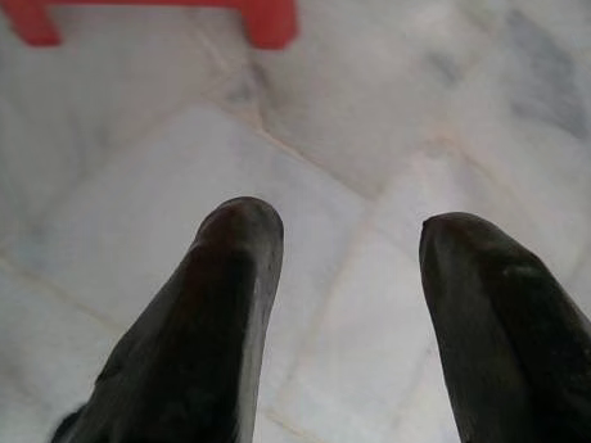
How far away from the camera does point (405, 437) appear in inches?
26.05

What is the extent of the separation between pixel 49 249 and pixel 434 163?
0.49 metres

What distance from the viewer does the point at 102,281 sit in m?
0.64

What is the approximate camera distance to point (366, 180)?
2.184 ft

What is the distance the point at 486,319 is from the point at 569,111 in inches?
29.76

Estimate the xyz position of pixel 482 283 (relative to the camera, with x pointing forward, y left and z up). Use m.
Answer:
(0.070, -0.026, -0.008)

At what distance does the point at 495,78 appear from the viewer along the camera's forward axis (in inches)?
27.32

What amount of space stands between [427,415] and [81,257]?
47.3 centimetres

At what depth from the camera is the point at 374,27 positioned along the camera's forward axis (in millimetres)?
675

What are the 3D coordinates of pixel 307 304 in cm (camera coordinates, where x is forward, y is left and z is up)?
(65.5, -1.5, -10.4)

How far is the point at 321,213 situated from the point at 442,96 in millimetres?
229

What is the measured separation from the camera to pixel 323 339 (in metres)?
0.66

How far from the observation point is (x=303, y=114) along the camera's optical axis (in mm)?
661

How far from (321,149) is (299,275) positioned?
0.536ft

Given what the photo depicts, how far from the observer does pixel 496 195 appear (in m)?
0.68

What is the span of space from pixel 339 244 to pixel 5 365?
0.42 metres

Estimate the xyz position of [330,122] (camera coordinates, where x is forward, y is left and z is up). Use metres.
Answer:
(0.663, -0.045, 0.129)

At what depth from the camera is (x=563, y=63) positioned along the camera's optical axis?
0.72 meters
